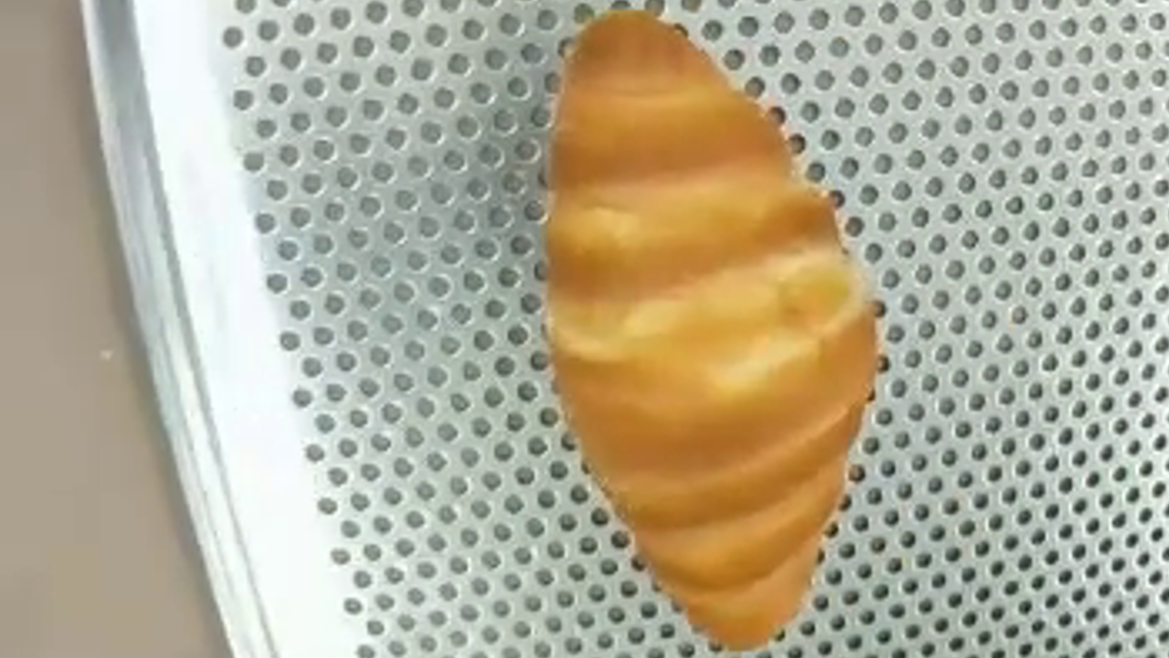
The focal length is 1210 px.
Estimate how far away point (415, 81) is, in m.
0.253
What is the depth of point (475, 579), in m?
0.292
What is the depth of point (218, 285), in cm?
25.9
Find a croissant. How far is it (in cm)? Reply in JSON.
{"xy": [709, 295], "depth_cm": 23.3}
